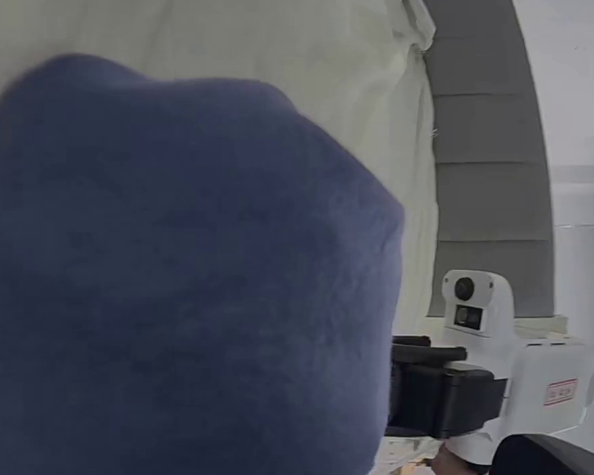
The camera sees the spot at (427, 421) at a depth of 174 mm.
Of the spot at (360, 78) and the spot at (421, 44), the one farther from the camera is the spot at (421, 44).
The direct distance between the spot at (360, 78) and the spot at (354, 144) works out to 71 mm.
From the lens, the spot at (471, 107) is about 753 mm away.
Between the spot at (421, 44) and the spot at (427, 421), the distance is 791 mm.
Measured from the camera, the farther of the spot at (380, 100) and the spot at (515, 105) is the spot at (515, 105).
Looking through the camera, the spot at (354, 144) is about 321 mm away.
